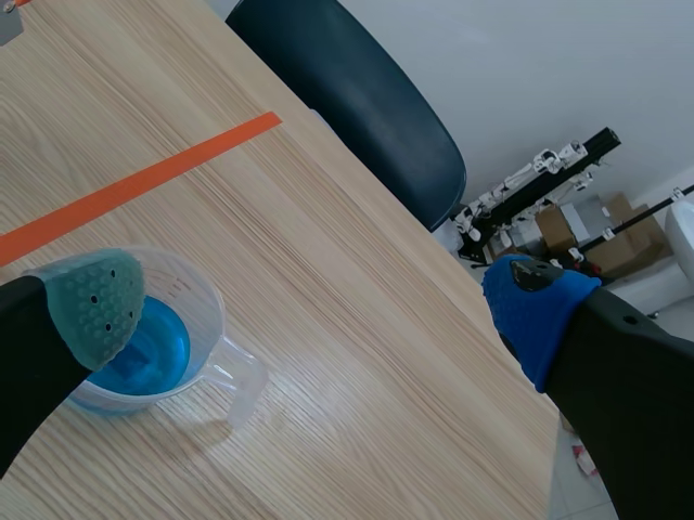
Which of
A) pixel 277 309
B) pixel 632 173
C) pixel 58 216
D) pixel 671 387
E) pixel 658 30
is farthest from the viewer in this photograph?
pixel 632 173

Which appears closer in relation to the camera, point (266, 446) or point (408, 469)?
point (266, 446)

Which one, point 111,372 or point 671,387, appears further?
point 111,372

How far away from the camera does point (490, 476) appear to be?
462 millimetres

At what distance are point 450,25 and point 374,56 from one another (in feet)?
3.268

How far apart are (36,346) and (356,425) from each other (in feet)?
1.140

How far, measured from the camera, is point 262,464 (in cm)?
32.6

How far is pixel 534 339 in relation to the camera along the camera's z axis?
9.6cm

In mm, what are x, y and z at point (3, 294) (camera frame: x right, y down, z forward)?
(-64, 7, 76)

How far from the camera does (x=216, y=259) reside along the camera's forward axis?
0.387 metres

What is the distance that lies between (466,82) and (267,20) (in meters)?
1.183

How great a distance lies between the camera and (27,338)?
0.251ft

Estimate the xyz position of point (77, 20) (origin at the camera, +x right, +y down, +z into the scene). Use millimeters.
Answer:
(-279, -240, 422)

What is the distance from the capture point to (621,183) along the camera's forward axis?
7.607ft

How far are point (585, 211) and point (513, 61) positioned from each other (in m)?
1.379

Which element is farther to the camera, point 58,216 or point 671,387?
point 58,216

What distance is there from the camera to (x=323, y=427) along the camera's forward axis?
371mm

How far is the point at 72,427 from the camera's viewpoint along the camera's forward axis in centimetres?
26.7

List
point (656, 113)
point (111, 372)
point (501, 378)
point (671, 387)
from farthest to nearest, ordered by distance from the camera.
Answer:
point (656, 113), point (501, 378), point (111, 372), point (671, 387)

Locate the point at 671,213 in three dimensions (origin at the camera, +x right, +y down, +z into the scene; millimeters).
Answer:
(1596, -220, 2102)

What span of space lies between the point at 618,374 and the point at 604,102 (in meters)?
2.010

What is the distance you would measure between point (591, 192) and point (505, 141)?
0.818 metres

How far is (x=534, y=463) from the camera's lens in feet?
1.691
